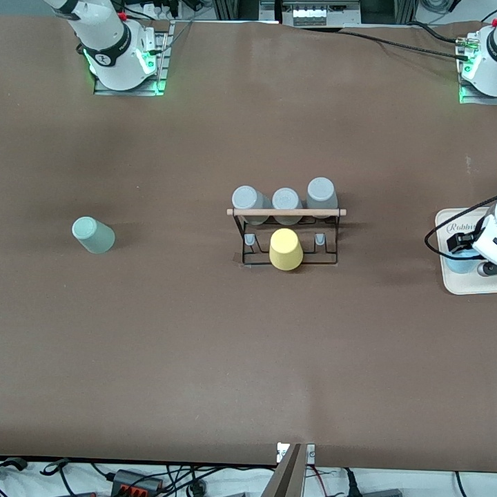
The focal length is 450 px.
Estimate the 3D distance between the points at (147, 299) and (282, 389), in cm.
38.8
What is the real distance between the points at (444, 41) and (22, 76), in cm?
121.8
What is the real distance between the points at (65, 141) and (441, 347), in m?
1.112
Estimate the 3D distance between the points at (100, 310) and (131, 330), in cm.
9.4
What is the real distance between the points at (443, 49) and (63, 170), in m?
1.116
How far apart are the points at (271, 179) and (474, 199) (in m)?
0.528
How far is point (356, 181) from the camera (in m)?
1.180
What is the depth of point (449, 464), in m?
0.963
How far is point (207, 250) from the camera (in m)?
1.120
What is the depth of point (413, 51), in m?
1.313
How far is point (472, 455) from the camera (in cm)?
96.7
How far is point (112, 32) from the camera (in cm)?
111.6
